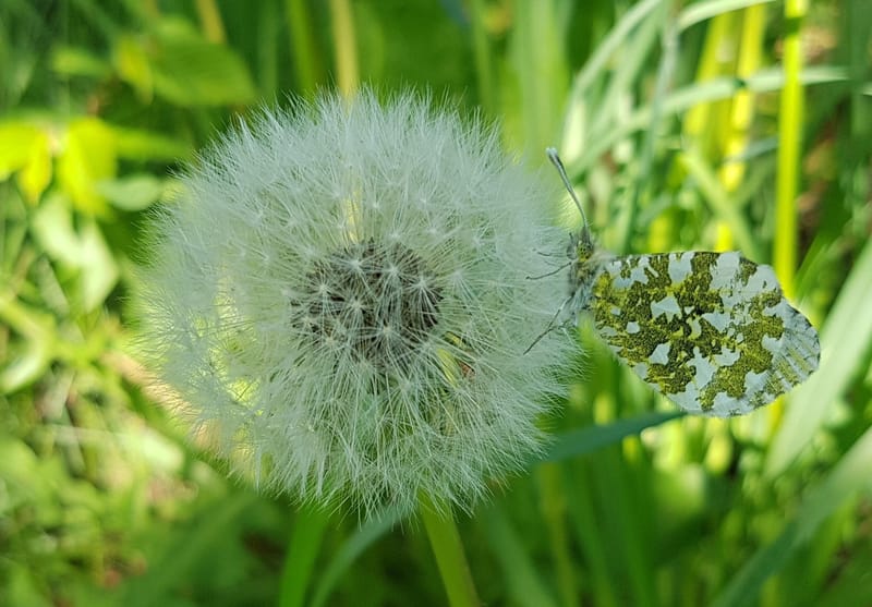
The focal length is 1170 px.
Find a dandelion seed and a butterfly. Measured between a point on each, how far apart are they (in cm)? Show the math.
Dandelion seed: at (359, 304), depth ≈ 10.4 cm
Butterfly: at (692, 323), depth ≈ 11.2 cm
Offset in the image plane ≈ 3.2 cm
Depth offset = 11.2 - 10.4 = 0.8 cm
Total distance = √(offset in the image plane² + depth offset²) = √(3.2² + 0.8²) = 3.3 cm
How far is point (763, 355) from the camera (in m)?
0.109
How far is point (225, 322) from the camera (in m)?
0.105
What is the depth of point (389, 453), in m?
0.103
